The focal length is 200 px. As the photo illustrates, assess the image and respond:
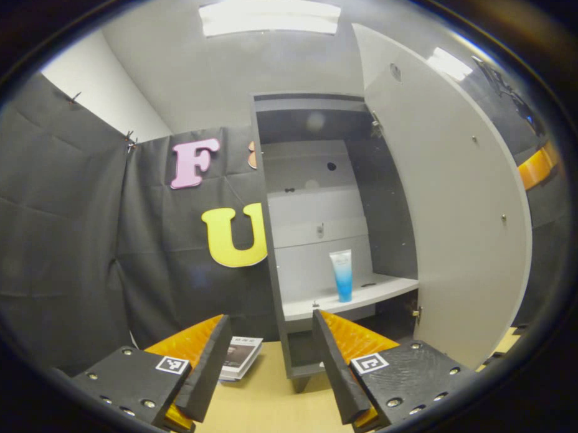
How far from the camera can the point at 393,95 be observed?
39.8 cm

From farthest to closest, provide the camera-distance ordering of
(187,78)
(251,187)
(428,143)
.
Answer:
(187,78) > (251,187) > (428,143)

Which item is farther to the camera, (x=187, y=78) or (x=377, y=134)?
(x=187, y=78)

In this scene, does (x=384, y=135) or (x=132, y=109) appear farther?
(x=132, y=109)

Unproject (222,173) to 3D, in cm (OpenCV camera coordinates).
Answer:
(-36.7, -27.3, 104.5)

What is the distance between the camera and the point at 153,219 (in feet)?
2.93

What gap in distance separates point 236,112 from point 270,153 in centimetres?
215.7

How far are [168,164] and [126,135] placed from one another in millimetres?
494

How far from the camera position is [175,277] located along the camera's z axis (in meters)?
0.85

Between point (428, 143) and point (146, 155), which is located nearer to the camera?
point (428, 143)

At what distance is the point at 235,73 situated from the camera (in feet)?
5.29

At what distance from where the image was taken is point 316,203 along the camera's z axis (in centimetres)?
76.6

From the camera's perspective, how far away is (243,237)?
0.95m

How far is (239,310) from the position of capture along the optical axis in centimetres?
86.1

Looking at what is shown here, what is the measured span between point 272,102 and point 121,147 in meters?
1.09

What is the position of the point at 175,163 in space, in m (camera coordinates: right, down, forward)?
(-0.665, -0.360, 1.004)

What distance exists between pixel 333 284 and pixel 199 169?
0.96m

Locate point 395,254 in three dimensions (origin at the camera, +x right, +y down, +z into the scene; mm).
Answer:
(339, 134, 555)

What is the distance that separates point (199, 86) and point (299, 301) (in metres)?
2.57

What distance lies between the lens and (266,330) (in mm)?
850

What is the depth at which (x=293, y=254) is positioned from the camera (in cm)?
71.7

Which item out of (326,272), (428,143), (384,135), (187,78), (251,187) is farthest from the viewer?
(187,78)

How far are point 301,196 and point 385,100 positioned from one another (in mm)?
501
